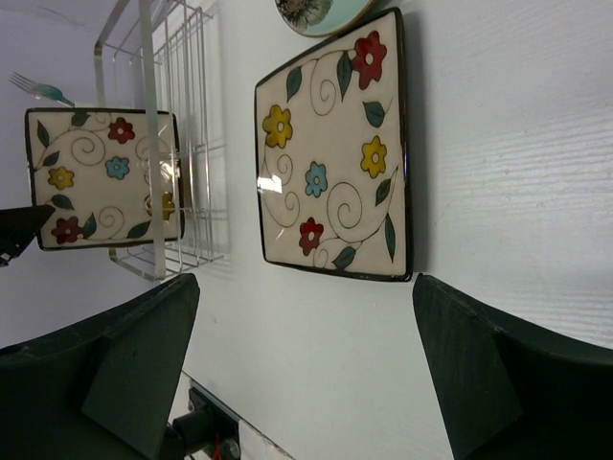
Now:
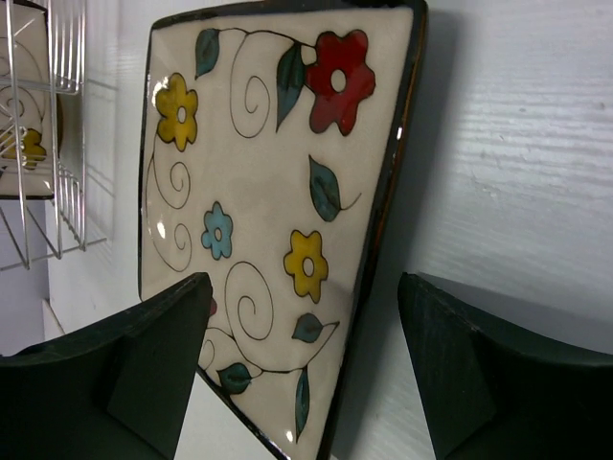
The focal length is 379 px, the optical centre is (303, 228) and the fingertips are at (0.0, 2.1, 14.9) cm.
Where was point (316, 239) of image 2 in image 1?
[376, 140]
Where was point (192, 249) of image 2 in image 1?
[300, 203]
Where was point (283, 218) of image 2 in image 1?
[355, 143]
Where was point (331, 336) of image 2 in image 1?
[396, 177]
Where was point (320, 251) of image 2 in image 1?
[379, 144]
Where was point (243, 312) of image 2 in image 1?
[342, 216]
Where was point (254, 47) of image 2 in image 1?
[322, 65]
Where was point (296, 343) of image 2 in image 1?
[378, 207]
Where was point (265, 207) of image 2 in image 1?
[343, 145]
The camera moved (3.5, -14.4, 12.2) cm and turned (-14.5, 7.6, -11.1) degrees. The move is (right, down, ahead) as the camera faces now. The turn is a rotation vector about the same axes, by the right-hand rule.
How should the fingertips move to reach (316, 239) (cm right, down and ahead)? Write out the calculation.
In image 1: (376, 140)
Lens distortion: small
Without the rotation = (376, 140) rotated by (14.5, -7.6, 11.1) degrees = (356, 46)
Shift in y = 46 - 239 = -193 px
Pixels from centre = 46 - 228 = -182 px
Depth = (focal length * move down - pixels from centre * move ahead) / shift = (379 * (-14.4) - (-182) * 12.2) / (-193) = (-5457.6 - (-2220.4)) / (-193) = -3237.2 / (-193) = 16.8 cm
Right of the camera = (x - centre x) * depth / focal length = (316 - 303) * 16.8 / 379 = 0.6 cm
Down from the camera = (y - centre y) * depth / focal length = (239 - 228) * 16.8 / 379 = 0.5 cm
Offset = (right, down, depth) - fingertips = (0.6, 0.5, 16.8) - (0.0, 2.1, 14.9) = (0.6, -1.6, 1.9) cm
Would closing now pinch that exact spot? no
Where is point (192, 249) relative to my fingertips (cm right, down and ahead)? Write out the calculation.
In image 1: (300, 203)
Lens distortion: small
Without the rotation = (300, 203) rotated by (14.5, -7.6, 11.1) degrees = (263, 97)
Shift in y = 97 - 249 = -152 px
Pixels from centre = 97 - 228 = -131 px
Depth = (focal length * move down - pixels from centre * move ahead) / shift = (379 * (-14.4) - (-131) * 12.2) / (-152) = (-5457.6 - (-1598.2)) / (-152) = -3859.4 / (-152) = 25.4 cm
Right of the camera = (x - centre x) * depth / focal length = (192 - 303) * 25.4 / 379 = -7.4 cm
Down from the camera = (y - centre y) * depth / focal length = (249 - 228) * 25.4 / 379 = 1.4 cm
Offset = (right, down, depth) - fingertips = (-7.4, 1.4, 25.4) - (0.0, 2.1, 14.9) = (-7.4, -0.7, 10.5) cm
Would closing now pinch that exact spot? no
